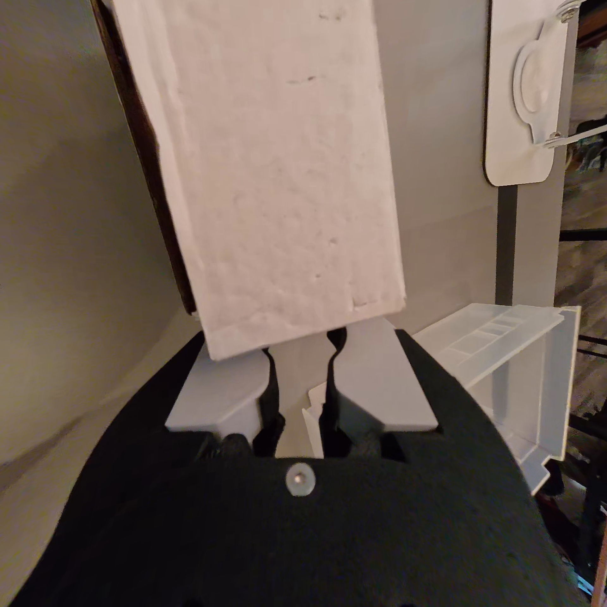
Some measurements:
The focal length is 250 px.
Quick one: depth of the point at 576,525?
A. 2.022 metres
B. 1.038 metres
A
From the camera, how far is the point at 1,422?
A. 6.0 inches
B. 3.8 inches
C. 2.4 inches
A
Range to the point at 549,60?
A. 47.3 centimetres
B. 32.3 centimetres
B
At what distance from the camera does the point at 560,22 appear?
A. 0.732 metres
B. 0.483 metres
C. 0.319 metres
C
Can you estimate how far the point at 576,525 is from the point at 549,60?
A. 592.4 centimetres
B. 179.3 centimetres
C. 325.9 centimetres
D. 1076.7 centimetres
C
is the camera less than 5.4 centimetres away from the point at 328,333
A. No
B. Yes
A
